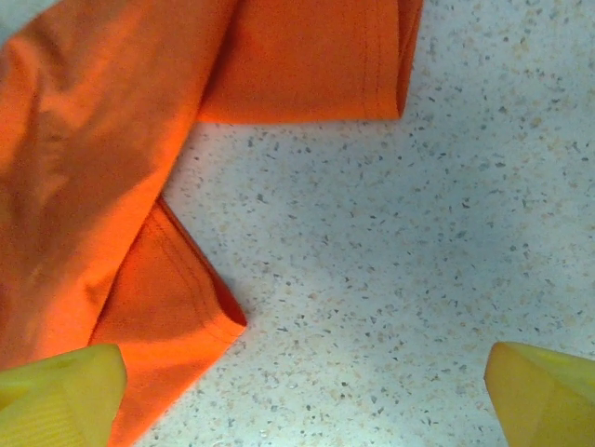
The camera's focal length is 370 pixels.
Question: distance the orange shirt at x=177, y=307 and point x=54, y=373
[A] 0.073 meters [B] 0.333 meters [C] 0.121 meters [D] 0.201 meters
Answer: C

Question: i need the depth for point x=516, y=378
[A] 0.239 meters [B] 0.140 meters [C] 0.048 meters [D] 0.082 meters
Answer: D

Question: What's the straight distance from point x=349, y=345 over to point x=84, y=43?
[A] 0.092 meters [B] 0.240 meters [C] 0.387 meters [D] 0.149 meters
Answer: B

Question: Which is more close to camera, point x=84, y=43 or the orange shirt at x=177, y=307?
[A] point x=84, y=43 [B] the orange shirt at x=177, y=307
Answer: B

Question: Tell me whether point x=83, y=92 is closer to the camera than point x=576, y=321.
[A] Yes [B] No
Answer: B

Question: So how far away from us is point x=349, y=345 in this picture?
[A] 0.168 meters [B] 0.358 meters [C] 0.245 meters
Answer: A

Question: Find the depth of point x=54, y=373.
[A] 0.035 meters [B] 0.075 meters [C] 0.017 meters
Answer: B

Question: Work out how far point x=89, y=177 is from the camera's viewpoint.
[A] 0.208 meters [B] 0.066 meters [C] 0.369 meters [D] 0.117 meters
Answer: A

